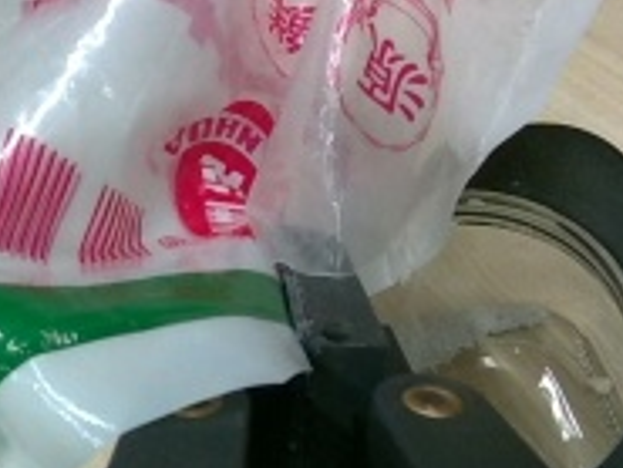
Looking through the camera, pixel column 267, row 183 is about 4 inches away.
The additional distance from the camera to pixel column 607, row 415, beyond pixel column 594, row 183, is 2 inches.
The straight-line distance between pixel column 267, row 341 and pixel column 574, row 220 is 3 inches.
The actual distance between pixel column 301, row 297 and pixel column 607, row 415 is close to 5 inches.
